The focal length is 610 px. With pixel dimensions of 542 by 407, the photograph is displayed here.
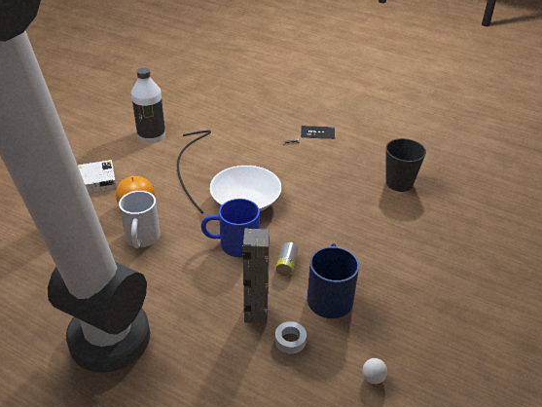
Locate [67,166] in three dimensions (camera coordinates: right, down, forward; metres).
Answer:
(-0.249, -0.046, 0.745)

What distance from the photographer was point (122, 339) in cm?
100.0

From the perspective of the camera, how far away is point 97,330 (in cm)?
96.3

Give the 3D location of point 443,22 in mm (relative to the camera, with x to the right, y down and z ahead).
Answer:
(594, -623, 2078)

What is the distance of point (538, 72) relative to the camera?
1.814 metres

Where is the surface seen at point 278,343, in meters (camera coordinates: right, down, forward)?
(0.013, 0.235, 1.023)

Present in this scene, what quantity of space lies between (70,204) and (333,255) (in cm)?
49.9

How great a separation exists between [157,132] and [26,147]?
798 millimetres

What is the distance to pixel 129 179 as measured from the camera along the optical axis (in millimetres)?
1264

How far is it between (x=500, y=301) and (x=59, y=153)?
2.697ft

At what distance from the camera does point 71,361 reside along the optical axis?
1.008 meters

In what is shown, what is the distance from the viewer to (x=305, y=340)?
1.026 m

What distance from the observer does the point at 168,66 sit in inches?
70.77

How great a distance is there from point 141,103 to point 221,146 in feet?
0.705

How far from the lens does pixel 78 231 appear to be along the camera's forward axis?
0.809m

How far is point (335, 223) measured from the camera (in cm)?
128.0
